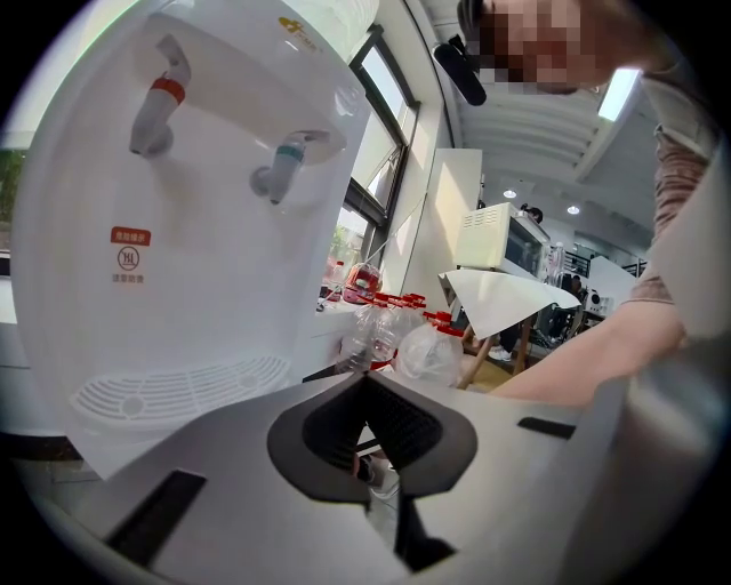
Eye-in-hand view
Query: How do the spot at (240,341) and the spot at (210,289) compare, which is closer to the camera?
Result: The spot at (210,289).
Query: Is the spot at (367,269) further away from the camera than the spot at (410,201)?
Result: No.
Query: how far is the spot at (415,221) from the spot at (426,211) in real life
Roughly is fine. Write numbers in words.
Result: Twelve centimetres.
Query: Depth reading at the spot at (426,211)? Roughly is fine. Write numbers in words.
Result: One hundred twenty-seven centimetres.
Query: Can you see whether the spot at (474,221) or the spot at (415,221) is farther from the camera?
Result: The spot at (415,221).
